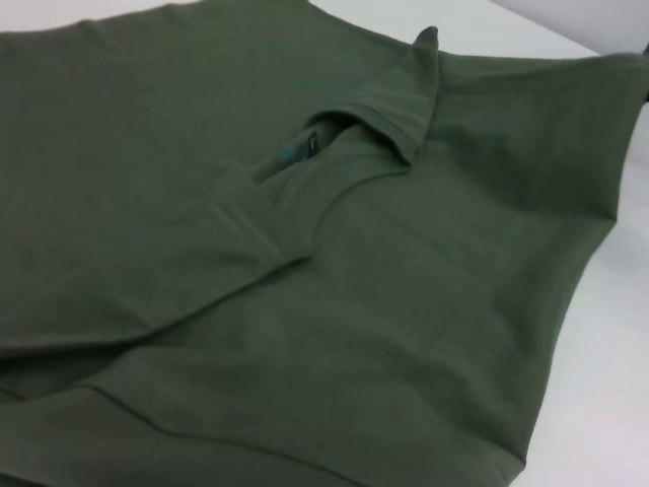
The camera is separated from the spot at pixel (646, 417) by 14 inches.
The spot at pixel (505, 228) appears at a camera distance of 17 inches.
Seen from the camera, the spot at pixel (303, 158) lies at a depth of 17 inches.
